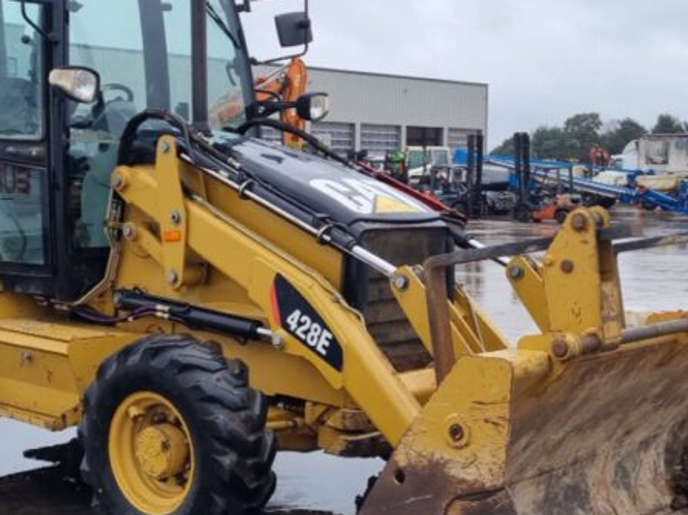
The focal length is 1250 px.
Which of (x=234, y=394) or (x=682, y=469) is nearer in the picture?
(x=234, y=394)

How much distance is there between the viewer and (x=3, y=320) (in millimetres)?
6012

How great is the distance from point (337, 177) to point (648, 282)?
39.6 ft

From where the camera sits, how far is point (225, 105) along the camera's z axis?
257 inches

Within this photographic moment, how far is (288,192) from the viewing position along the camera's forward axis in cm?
539

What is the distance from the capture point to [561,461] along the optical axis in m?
4.93

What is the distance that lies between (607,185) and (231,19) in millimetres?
33681

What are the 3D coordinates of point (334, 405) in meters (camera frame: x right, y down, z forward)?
(-0.04, 0.61, 5.14)

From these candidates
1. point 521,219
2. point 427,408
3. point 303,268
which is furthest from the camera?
point 521,219

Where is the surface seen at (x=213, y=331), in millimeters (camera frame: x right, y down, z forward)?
(-569, 322, 5430)

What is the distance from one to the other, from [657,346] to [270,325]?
1531 millimetres

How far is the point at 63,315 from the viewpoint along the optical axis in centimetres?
613

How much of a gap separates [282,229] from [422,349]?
2.66 feet

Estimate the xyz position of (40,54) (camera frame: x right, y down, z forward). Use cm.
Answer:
(-141, -95, 579)

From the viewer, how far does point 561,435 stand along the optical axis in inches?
188

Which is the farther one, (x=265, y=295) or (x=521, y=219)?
(x=521, y=219)

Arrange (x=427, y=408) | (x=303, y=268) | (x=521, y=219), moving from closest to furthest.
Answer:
1. (x=427, y=408)
2. (x=303, y=268)
3. (x=521, y=219)

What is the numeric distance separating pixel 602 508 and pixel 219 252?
1900 millimetres

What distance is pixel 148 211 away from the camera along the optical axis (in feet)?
18.3

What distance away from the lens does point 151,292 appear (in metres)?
5.69

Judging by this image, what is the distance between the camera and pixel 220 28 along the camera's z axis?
6613 millimetres

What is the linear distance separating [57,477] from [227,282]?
5.55 ft

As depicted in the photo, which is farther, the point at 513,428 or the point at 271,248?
the point at 271,248
